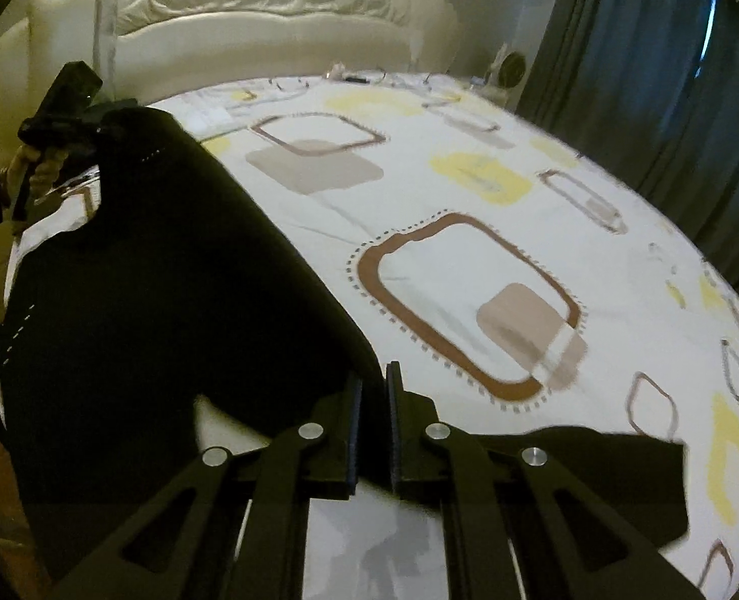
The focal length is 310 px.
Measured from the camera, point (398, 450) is 7 cm away.
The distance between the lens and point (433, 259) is 31 cm.
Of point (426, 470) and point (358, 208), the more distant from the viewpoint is point (358, 208).
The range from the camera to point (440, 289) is 28 cm.
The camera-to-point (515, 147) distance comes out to 65 cm.
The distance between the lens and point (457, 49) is 118 cm.
